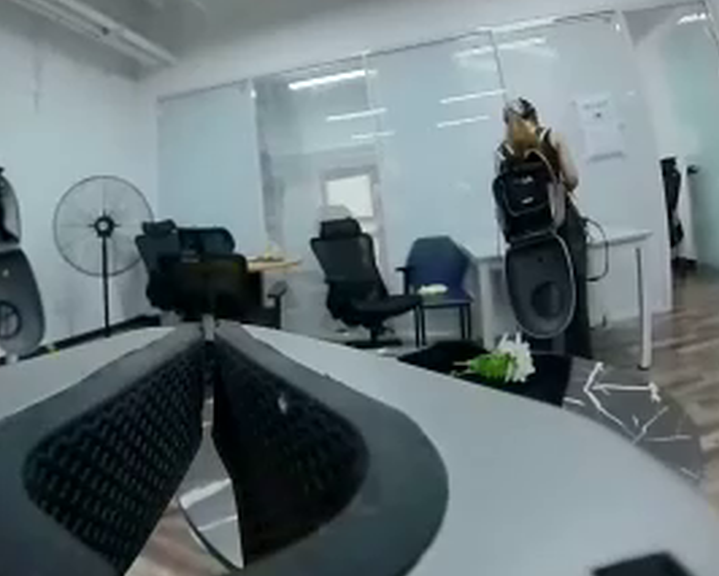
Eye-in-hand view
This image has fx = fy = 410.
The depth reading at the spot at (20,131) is two hundred nineteen centimetres.
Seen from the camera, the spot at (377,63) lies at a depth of three hundred eighteen centimetres.
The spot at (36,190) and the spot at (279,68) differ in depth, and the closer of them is the spot at (36,190).
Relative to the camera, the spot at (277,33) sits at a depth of three hundred twenty centimetres.
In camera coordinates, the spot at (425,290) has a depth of three hundred nineteen centimetres.
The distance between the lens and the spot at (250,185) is three hundred fifty-one centimetres.
